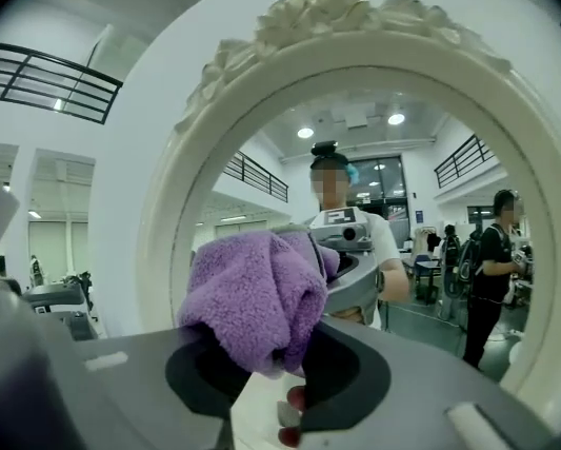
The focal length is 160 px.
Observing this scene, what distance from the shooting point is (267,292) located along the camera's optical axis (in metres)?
0.071

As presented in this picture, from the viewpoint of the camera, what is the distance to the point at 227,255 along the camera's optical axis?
0.089 meters

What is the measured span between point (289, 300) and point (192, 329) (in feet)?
0.169

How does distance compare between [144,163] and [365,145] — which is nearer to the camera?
[144,163]

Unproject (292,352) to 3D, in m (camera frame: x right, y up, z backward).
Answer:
(0.006, -0.072, -0.074)

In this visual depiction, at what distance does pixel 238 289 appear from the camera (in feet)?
0.234

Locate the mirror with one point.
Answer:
(429, 225)

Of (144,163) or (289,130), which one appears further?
(289,130)

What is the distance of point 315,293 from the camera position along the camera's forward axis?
3.05 inches

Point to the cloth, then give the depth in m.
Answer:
(255, 297), 0.069 m

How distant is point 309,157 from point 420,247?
4923 millimetres

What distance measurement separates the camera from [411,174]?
4.804m

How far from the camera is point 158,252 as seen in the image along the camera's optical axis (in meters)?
0.170

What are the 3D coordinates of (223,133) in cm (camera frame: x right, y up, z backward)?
(-5.9, 9.7, -15.2)

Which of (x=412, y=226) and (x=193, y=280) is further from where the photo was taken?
(x=412, y=226)

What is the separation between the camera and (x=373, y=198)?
549.1 cm

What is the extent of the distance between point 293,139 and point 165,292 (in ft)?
19.434

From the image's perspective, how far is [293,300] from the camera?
0.239ft

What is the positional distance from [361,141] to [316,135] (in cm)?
169.2
